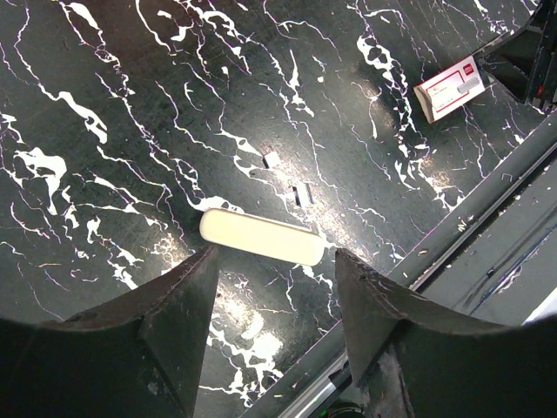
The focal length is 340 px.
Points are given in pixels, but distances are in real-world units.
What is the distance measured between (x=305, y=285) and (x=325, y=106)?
17.6 centimetres

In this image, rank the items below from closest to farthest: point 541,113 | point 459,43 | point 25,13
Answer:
point 25,13 → point 459,43 → point 541,113

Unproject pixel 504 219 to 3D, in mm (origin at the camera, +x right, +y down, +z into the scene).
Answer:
(253, 9, 379)

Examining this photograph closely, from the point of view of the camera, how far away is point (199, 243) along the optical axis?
31.3cm

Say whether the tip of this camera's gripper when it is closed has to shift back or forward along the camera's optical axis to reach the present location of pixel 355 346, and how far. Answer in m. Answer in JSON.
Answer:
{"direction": "back", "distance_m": 0.037}

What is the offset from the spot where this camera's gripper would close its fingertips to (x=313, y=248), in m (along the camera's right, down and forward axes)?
(0.030, 0.011, 0.131)

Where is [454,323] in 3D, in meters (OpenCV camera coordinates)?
(0.036, 0.023, 0.069)

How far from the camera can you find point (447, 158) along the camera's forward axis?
35.9 cm

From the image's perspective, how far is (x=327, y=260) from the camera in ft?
1.116

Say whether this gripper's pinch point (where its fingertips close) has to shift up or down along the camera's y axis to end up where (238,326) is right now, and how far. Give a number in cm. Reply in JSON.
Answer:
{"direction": "down", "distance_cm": 9.0}

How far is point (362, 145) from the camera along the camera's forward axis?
13.33 inches

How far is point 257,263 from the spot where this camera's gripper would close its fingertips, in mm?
180

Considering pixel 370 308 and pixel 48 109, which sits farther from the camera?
pixel 48 109

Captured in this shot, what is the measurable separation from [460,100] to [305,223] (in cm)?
20.3

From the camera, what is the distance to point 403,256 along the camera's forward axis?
1.171 ft

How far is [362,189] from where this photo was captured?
1.122ft

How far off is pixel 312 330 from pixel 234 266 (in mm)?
104

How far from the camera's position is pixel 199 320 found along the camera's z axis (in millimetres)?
119

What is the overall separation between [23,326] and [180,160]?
277 mm

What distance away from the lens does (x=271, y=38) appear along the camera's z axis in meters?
0.312

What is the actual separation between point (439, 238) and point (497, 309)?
0.111 meters

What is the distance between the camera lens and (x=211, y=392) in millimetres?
326

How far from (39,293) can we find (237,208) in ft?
0.605

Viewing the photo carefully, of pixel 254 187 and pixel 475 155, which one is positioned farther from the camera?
pixel 475 155

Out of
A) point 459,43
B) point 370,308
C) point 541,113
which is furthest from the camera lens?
point 541,113

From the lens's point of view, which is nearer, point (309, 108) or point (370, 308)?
point (370, 308)

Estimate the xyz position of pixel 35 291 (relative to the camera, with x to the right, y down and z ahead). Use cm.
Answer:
(-21.0, 6.8, 28.8)
